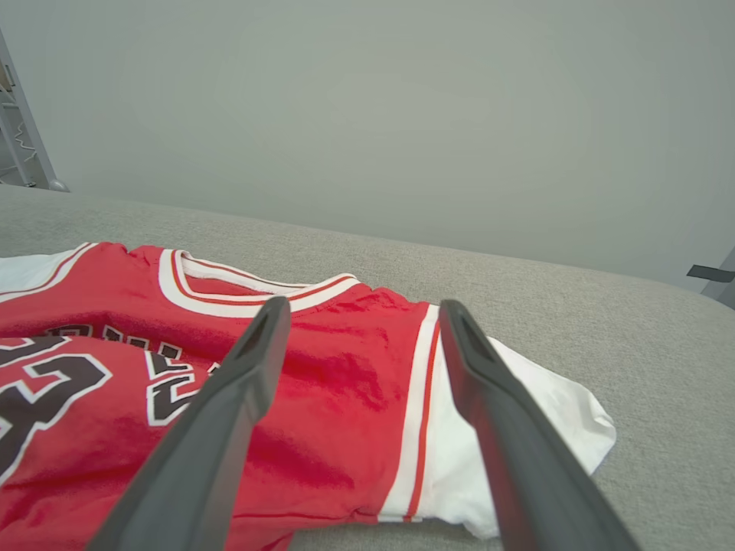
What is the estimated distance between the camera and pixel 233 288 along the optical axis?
27.6 cm

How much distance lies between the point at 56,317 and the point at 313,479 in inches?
6.78

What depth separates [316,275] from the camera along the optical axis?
0.32 metres

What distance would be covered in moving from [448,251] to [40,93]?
75.5 cm

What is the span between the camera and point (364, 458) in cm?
17.6

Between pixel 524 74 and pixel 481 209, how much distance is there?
0.609 feet

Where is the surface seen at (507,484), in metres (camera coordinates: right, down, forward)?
(0.025, 0.038, 0.069)

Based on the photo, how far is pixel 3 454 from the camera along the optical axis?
0.463 ft

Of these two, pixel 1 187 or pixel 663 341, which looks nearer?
pixel 663 341

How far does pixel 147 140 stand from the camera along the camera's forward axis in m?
0.63

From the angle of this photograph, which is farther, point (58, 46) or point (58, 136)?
point (58, 136)

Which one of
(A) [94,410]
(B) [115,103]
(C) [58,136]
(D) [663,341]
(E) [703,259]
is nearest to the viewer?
(A) [94,410]

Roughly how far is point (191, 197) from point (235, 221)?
32.5 centimetres

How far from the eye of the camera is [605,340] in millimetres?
295

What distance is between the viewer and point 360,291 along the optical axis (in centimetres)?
28.5

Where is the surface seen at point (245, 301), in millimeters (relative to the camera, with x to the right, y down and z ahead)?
(-85, 18, 260)

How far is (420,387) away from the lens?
21.9 centimetres

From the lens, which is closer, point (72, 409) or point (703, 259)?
point (72, 409)

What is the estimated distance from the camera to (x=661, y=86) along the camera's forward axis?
1.452 ft

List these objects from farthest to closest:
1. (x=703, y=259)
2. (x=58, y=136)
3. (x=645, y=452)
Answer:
(x=58, y=136)
(x=703, y=259)
(x=645, y=452)

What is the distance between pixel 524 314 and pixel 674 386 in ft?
0.35

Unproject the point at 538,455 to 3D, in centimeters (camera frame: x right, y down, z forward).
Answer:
(3.1, 3.2, 6.8)

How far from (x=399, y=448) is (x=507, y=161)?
457 millimetres
